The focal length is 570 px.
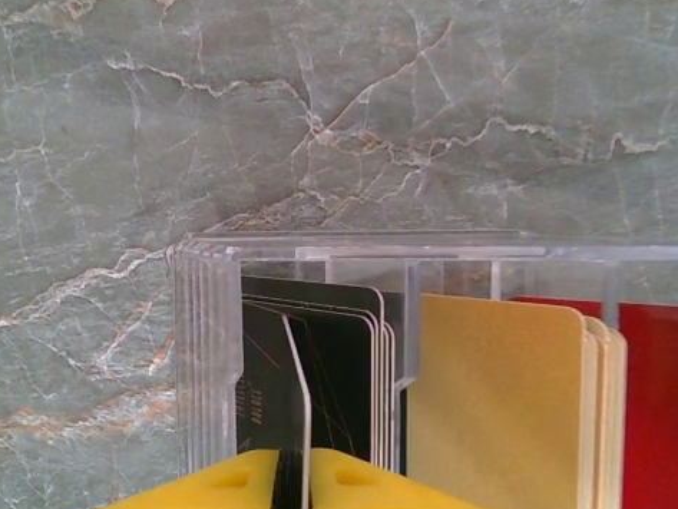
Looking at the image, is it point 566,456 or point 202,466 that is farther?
point 202,466

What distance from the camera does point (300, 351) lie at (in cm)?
11.3

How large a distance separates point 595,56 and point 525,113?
0.080ft

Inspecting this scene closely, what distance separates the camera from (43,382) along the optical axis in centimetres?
14.5

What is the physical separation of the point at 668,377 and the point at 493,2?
0.103 meters

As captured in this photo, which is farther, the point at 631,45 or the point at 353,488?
the point at 631,45

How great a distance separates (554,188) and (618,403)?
0.248 ft

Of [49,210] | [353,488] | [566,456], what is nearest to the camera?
[353,488]

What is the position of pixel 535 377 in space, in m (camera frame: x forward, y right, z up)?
(0.101, 0.034, -0.022)

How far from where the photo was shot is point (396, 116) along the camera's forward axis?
15.3cm

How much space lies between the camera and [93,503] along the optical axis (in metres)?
0.148

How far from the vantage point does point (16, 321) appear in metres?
0.143

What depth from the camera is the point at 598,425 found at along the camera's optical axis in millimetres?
97

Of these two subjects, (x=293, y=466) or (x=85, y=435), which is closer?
(x=293, y=466)

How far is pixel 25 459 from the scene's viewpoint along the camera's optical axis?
0.475ft

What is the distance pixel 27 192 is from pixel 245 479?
10.6 centimetres

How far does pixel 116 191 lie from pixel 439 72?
91 mm

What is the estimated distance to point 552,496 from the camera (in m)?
0.100

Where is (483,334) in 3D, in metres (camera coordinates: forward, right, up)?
(0.107, 0.027, -0.015)

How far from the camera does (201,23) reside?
146 mm

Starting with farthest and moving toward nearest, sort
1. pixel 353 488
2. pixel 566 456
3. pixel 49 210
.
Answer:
pixel 49 210 > pixel 566 456 > pixel 353 488

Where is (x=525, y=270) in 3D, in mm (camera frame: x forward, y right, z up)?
(159, 51, -4)

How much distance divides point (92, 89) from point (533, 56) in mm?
118
